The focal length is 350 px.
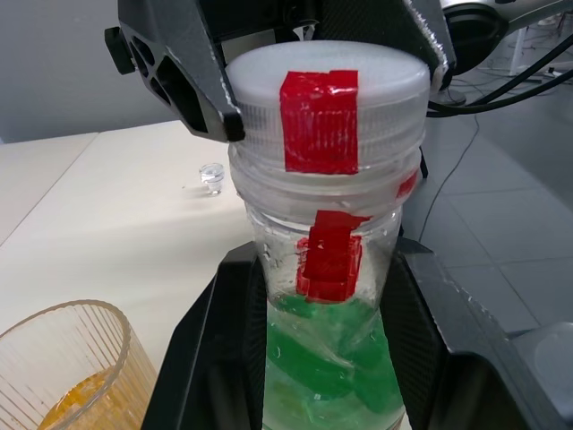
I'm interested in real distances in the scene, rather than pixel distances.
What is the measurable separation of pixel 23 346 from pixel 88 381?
0.117ft

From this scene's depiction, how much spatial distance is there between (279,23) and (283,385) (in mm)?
109

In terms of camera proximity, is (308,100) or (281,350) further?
(281,350)

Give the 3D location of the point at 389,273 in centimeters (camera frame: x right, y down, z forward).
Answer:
(2.2, 1.3, 7.7)

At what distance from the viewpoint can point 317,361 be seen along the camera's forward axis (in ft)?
0.290

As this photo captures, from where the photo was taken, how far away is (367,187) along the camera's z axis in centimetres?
5.9

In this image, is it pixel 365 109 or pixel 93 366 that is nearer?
pixel 365 109

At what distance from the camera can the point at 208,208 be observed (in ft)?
1.284

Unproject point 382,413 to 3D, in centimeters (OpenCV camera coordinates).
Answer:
(2.6, 5.3, 9.3)

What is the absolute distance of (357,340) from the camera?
3.41 inches

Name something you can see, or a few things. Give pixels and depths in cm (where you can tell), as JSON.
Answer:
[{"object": "green juice", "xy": [331, 358], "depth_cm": 8.8}, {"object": "glass", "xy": [66, 368]}]

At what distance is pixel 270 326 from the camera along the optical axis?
89mm

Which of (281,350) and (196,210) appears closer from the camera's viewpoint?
(281,350)

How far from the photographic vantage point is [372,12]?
75mm

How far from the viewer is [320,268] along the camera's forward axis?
0.227 ft

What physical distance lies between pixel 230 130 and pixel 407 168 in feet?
0.102

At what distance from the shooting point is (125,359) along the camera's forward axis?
14.4cm

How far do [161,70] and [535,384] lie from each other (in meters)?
0.084
